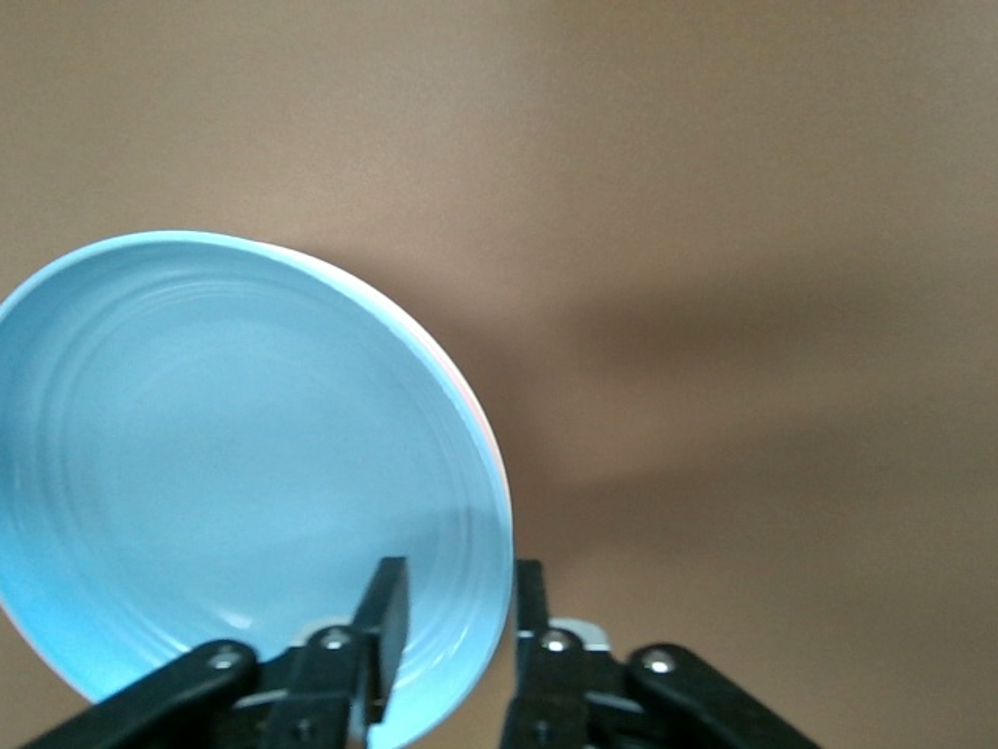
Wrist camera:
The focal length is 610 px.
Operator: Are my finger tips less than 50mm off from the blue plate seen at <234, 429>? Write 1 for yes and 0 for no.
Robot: 0
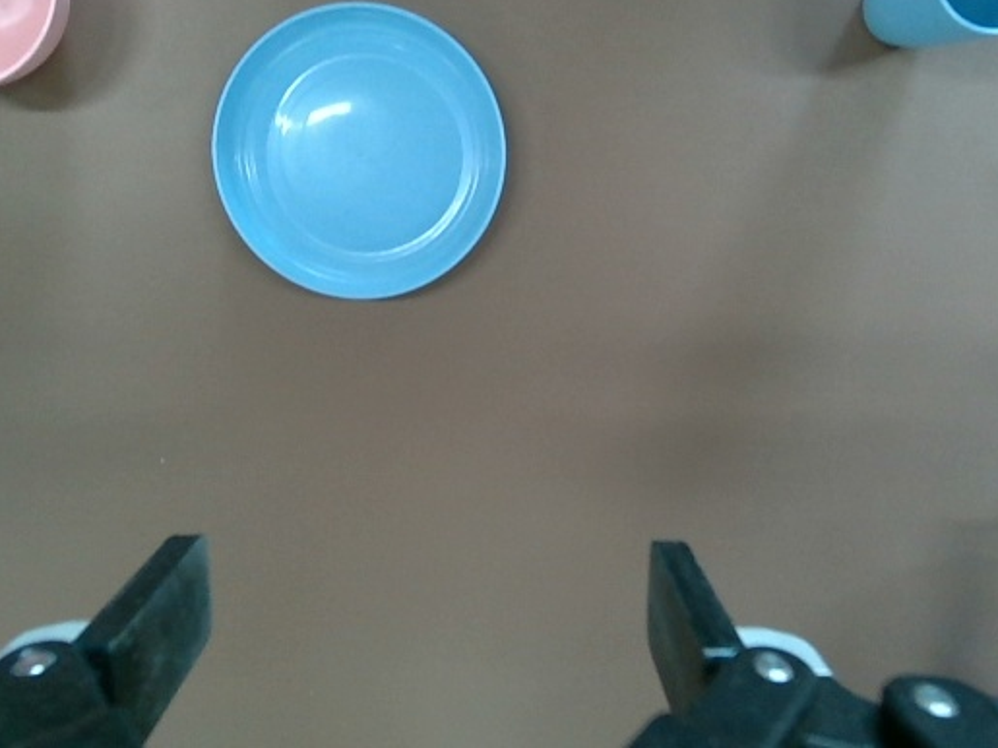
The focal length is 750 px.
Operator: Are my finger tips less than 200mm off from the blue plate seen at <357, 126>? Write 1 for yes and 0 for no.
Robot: 0
